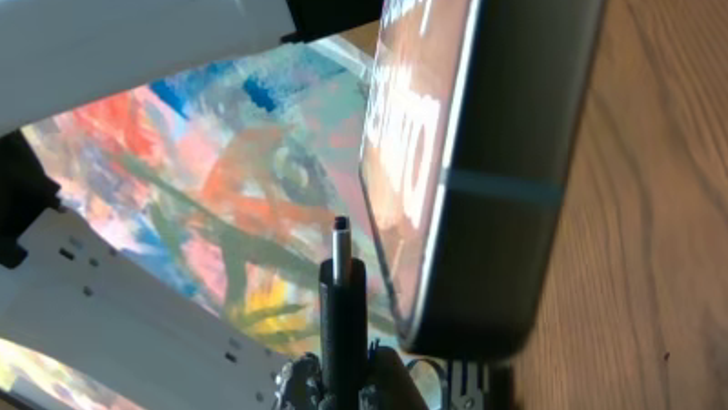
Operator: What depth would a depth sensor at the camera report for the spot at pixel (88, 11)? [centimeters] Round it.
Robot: 22
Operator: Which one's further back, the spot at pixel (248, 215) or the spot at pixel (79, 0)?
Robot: spot at pixel (248, 215)
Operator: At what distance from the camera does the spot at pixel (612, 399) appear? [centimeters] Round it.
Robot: 39
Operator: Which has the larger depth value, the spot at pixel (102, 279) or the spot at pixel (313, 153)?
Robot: spot at pixel (313, 153)
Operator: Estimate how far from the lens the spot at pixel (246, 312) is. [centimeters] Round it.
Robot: 126
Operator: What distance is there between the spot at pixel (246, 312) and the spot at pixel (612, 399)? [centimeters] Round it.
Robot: 96
